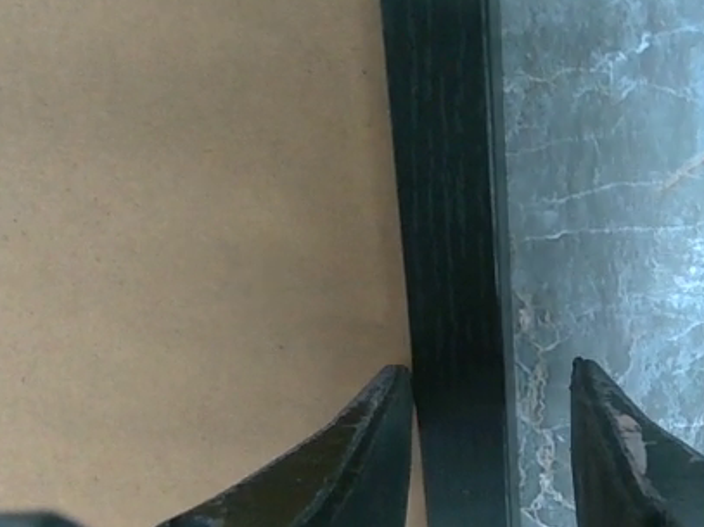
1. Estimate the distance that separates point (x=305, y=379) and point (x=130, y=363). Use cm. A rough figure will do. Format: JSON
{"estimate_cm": 4}
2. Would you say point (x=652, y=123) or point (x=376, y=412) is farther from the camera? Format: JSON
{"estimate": "point (x=652, y=123)"}
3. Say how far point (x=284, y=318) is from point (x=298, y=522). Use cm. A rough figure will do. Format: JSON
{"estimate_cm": 9}
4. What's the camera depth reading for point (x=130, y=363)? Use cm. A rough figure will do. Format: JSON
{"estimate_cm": 17}
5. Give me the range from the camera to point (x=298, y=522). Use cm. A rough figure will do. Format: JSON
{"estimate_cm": 7}
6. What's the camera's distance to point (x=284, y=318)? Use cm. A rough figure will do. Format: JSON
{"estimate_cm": 16}
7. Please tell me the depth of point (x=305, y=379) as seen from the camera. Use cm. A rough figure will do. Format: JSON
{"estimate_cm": 16}
